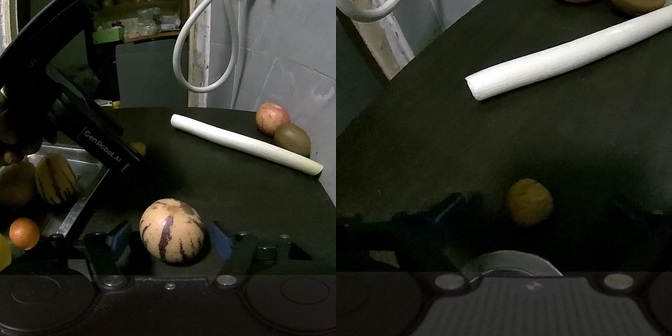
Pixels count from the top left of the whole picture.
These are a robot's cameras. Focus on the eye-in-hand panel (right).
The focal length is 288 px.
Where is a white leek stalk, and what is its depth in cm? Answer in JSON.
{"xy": [582, 48], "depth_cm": 22.3}
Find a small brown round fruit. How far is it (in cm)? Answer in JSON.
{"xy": [530, 206], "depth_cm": 15.6}
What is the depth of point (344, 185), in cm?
19.6
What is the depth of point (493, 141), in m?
0.208
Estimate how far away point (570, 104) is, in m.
0.219
